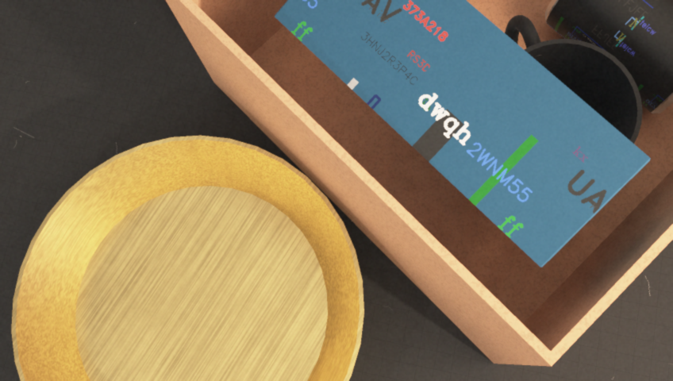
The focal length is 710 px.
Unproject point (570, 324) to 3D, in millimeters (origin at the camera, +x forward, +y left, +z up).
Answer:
(355, -117, -67)

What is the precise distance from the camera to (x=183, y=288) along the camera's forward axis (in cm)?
52.2

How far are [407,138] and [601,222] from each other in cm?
21.6

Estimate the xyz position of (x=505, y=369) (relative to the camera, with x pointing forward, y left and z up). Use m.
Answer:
(0.501, -0.119, -0.126)

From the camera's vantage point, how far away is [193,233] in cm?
53.1

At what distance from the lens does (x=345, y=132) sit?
544 millimetres

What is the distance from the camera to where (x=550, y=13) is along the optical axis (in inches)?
20.17

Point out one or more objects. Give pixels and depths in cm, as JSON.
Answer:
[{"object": "box", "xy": [475, 111], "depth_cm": 36.7}]

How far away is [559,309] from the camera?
0.42 m

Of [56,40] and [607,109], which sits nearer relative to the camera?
[607,109]

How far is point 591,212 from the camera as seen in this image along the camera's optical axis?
1.147 feet

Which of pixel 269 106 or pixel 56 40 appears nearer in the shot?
pixel 269 106

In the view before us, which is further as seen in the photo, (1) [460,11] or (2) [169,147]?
(2) [169,147]

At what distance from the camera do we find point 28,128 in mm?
562

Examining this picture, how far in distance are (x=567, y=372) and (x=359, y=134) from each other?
228mm

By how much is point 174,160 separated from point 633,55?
0.33 m

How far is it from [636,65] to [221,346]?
351 mm

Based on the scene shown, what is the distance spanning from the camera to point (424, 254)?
382 mm
